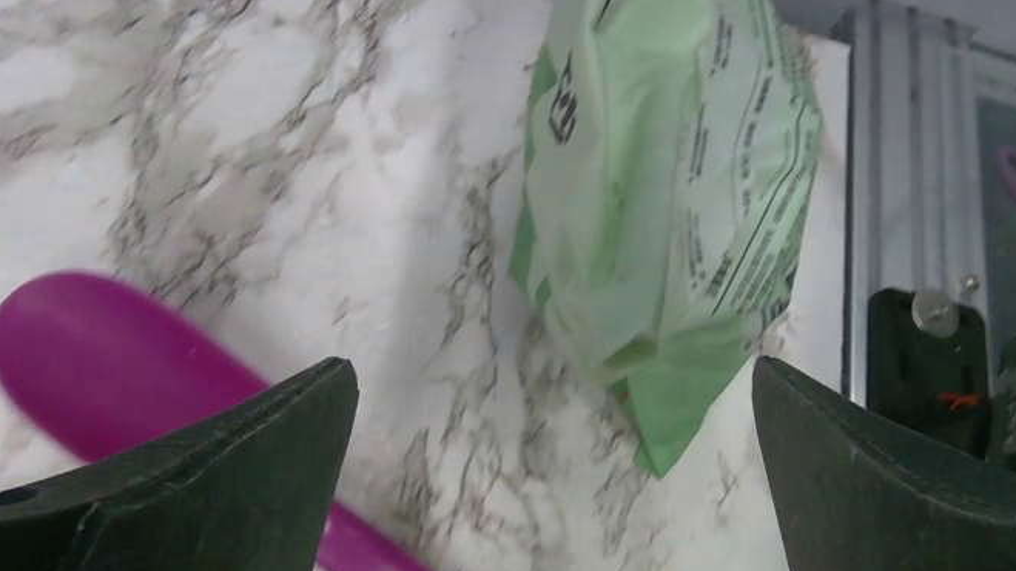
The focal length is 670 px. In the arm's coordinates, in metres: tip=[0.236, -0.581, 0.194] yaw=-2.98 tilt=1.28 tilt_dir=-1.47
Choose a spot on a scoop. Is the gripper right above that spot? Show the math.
Scoop: pixel (108, 366)
Going straight down, the gripper lands at: (482, 472)
Gap right in the picture ≈ -0.139 m
Gap up in the picture ≈ 0.026 m
Picture right, in the arm's axes = (cos(yaw), sin(yaw)) = (cos(-2.98), sin(-2.98)) = (-0.987, -0.161)
Picture up, in the arm's axes = (-sin(yaw), cos(yaw)) = (0.161, -0.987)
Move = gap right × picture right + gap up × picture up = -0.139 × (-0.987, -0.161) + 0.026 × (0.161, -0.987) = (0.141, -0.003) m
Target = tip + move = (0.236, -0.581) + (0.141, -0.003) = (0.377, -0.584) m
Distance to move = √(0.141² + (-0.003)²) = 0.141 m
Lined up (within 0.02 m)? 0.141 ≥ 0.02, so no
